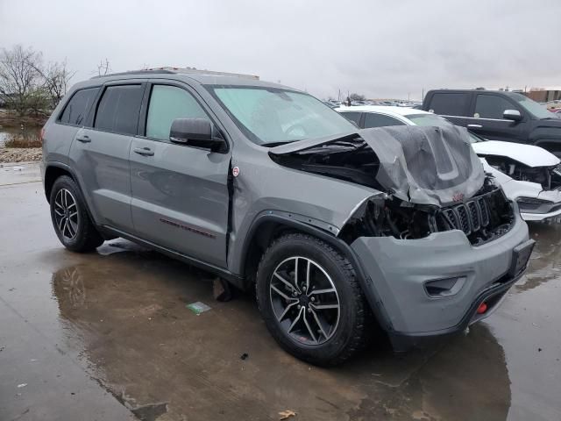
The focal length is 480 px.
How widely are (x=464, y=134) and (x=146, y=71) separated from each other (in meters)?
2.78

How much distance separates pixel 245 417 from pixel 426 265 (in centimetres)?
127

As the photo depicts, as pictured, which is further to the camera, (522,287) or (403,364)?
(522,287)

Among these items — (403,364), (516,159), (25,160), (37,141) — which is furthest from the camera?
(37,141)

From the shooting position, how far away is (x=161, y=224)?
12.7 feet

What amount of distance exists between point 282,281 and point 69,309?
184 cm

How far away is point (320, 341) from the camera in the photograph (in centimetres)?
296

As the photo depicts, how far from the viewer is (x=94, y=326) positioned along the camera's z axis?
3.49 meters

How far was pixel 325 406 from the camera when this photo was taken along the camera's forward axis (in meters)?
2.66

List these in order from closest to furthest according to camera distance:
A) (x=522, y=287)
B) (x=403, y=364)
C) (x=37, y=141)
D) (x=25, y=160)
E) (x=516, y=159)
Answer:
(x=403, y=364)
(x=522, y=287)
(x=516, y=159)
(x=25, y=160)
(x=37, y=141)

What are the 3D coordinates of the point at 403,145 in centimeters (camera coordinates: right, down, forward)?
(78, -42, 304)

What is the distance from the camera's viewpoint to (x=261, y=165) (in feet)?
10.4

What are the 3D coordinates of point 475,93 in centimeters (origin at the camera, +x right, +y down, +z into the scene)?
(376, -226, 920)

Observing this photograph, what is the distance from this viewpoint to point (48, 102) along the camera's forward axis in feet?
116

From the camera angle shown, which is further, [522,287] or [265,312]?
[522,287]

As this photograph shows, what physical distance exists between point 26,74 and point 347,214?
45.9 meters

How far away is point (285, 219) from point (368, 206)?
1.70 feet

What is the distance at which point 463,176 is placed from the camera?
11.0 ft

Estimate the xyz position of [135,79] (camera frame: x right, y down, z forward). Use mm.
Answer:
(-1302, -1176, 4285)

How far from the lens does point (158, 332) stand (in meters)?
3.43

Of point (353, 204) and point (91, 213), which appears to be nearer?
point (353, 204)

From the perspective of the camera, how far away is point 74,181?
4.80 meters

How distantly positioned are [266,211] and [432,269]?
1.08 m
